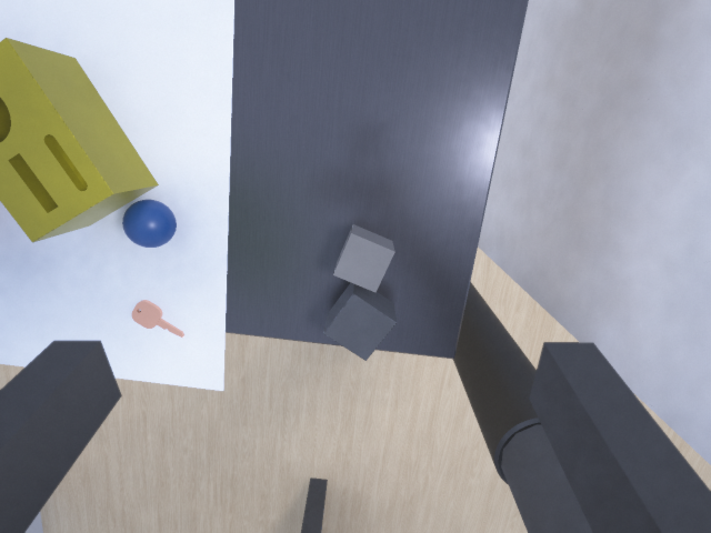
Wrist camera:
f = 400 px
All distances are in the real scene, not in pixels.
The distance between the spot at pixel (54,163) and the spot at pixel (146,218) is 66 mm.
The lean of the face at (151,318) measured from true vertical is 90 deg.
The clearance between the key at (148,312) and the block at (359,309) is 138 mm.
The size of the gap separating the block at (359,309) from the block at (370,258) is 6 mm.
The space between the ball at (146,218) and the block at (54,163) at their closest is 6 mm.
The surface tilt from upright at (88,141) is 0 deg.
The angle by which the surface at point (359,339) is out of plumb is 90 deg.
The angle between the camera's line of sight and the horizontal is 73 deg.
